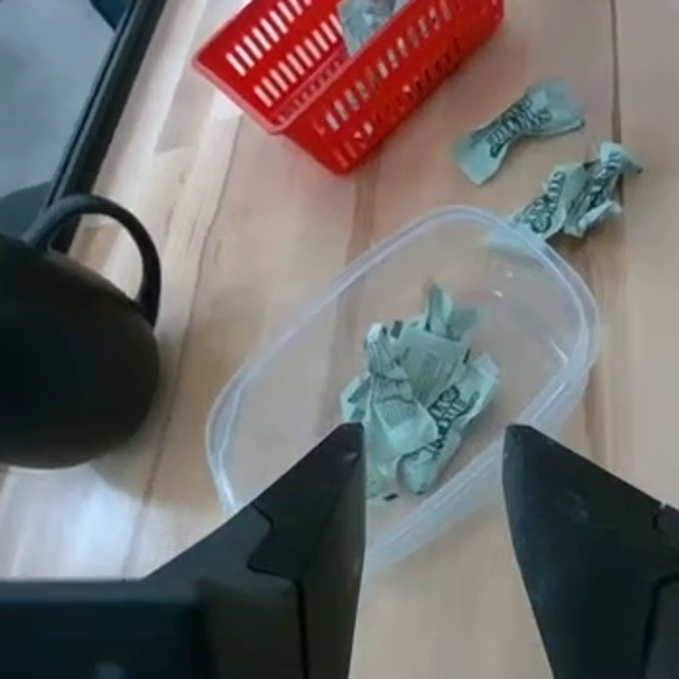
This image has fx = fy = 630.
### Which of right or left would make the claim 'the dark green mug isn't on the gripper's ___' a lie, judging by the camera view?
left

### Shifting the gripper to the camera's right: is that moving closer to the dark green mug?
no

